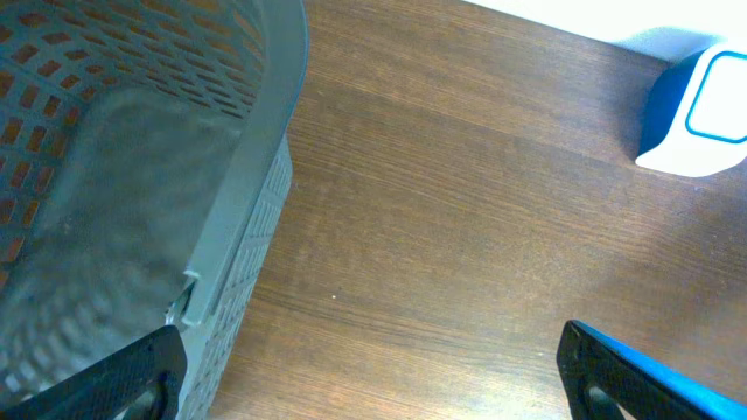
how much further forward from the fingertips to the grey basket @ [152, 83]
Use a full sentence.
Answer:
The fingertips would draw even with the grey basket @ [152, 83] after a forward move of 342 millimeters.
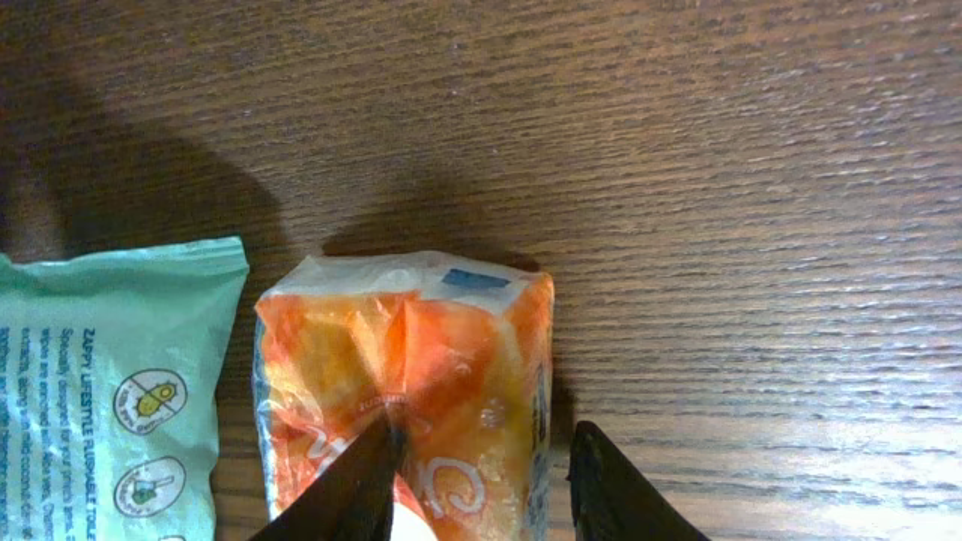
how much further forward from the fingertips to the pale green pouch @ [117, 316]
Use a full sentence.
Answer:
The fingertips would draw even with the pale green pouch @ [117, 316] after a forward move of 9 millimeters.
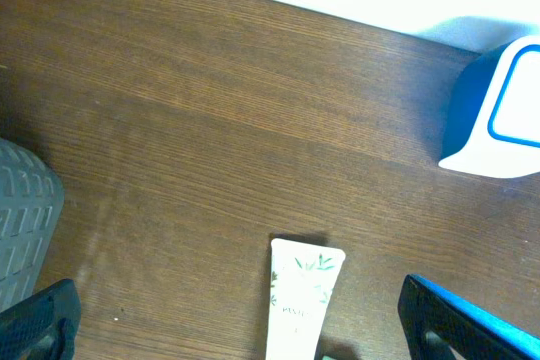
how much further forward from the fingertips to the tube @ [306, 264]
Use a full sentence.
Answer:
The fingertips would draw even with the tube @ [306, 264] after a forward move of 191 millimeters.
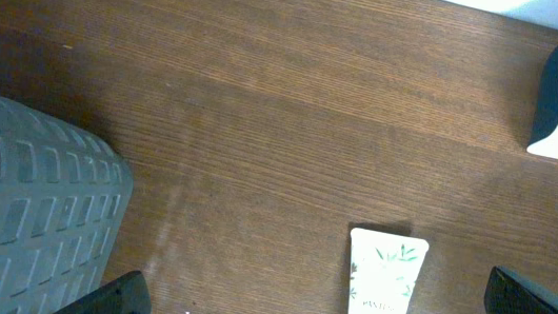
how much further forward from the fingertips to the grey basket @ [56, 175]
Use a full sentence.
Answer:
The fingertips would draw even with the grey basket @ [56, 175] after a forward move of 120 millimeters.
